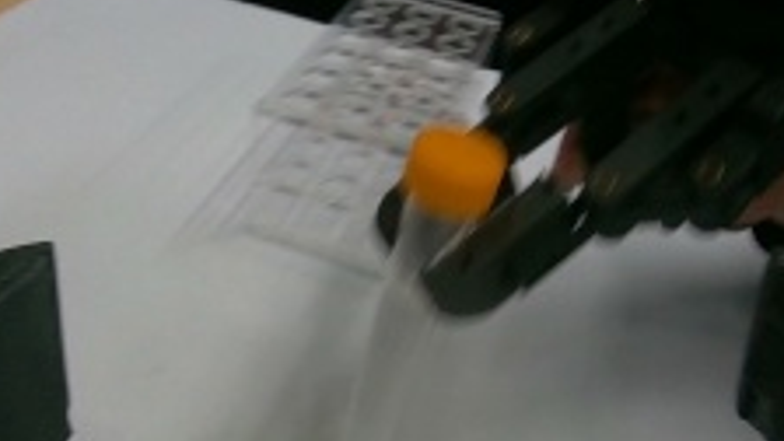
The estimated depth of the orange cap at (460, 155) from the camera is 0.164m.
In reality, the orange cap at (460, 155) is 0.021m wide.
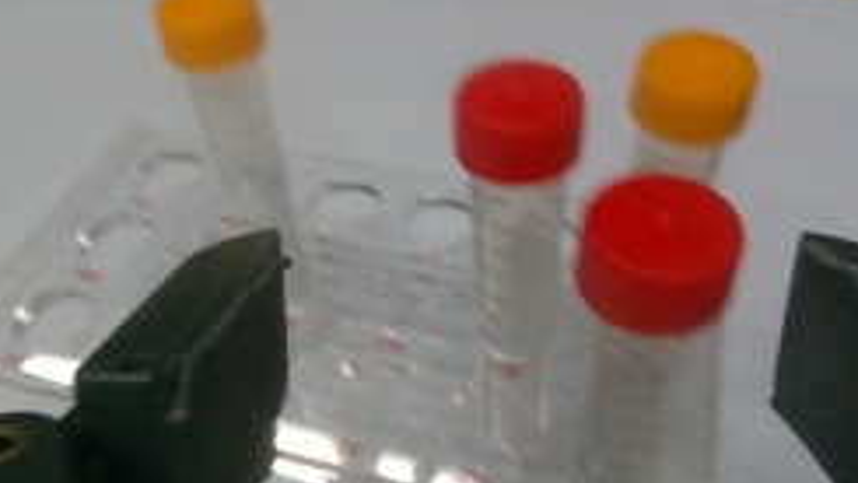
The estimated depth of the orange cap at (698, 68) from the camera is 0.127m.
